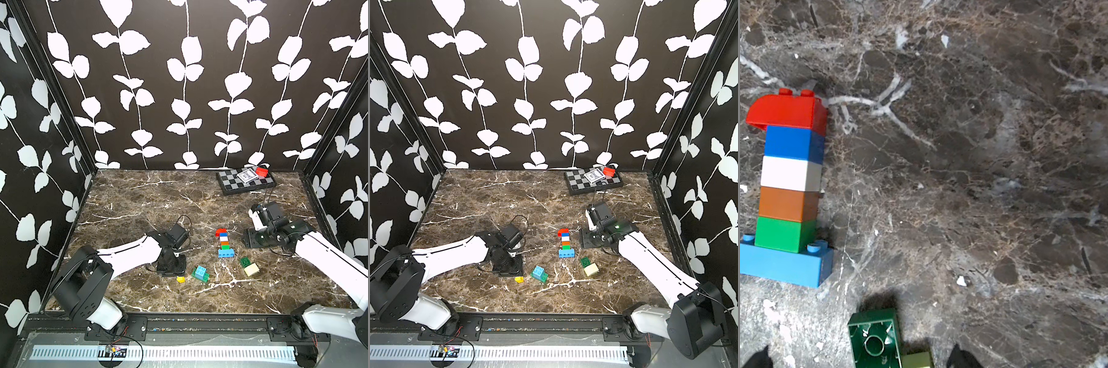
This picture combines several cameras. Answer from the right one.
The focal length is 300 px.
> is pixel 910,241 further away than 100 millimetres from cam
yes
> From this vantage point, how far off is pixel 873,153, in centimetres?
22 centimetres
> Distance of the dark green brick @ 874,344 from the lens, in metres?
0.19 metres
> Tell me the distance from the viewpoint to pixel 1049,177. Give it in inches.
9 inches
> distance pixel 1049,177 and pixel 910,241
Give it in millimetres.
100 millimetres
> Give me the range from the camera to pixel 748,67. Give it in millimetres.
212 millimetres
